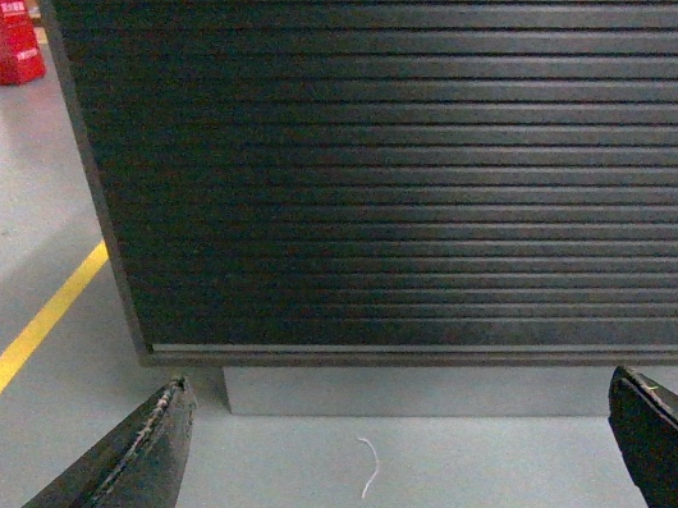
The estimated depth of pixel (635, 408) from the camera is 8.7 centimeters.
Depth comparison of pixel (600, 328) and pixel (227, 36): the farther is pixel (600, 328).
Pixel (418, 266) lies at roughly 61.0 centimeters from the camera.
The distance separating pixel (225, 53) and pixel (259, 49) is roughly 3.3 centimeters.
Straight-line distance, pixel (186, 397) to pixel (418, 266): 52.3 centimeters.
